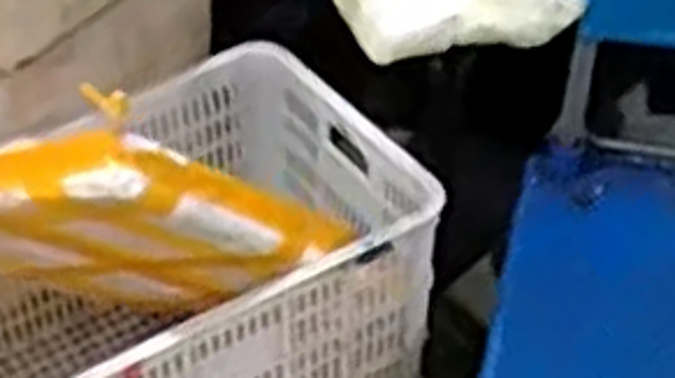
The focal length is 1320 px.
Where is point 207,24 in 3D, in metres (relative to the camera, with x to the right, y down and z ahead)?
(-0.177, -0.223, 1.798)

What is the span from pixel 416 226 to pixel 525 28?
0.311m

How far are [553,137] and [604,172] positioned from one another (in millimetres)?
85

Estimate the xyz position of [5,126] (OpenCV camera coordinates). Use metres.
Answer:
(-0.429, -0.081, 1.688)

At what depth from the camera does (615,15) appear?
1.672 meters

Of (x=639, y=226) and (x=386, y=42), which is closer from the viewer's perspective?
(x=386, y=42)

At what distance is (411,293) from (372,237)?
6.17 inches

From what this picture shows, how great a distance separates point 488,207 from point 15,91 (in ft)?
2.403

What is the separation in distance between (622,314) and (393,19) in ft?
1.521

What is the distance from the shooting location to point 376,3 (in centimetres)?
161.0

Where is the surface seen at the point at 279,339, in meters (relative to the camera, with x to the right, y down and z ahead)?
(-0.068, 0.176, 1.534)

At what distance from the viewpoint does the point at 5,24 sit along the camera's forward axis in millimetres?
1532

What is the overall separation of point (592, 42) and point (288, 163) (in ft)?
1.516

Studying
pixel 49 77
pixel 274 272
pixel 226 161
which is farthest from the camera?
pixel 226 161

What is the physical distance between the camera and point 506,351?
1.600m

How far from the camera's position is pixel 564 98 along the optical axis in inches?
70.35

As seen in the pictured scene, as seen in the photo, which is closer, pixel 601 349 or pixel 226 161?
pixel 601 349

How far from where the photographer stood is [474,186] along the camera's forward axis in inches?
75.70

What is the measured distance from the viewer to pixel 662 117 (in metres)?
2.234

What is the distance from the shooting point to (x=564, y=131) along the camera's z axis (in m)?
1.784

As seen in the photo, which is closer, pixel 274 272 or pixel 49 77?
pixel 274 272

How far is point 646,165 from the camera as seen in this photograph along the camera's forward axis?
5.959ft

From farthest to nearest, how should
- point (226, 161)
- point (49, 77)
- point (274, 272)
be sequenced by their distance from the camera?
point (226, 161) > point (49, 77) > point (274, 272)
